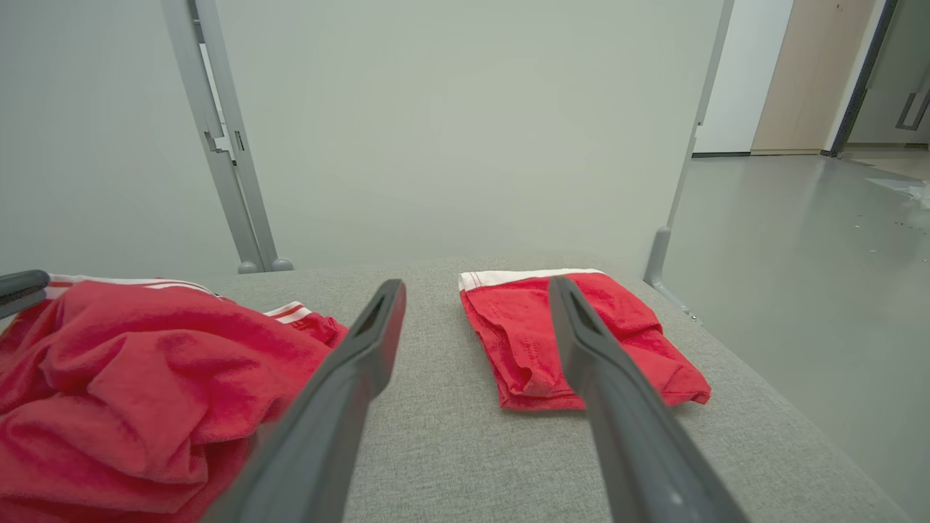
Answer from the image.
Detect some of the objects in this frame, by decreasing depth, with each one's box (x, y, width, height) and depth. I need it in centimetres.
beige door: [752, 0, 124, 154]; 288.1 cm
red towel: [459, 269, 252, 141]; 30.9 cm
red towel: [0, 277, 346, 245]; 15.2 cm

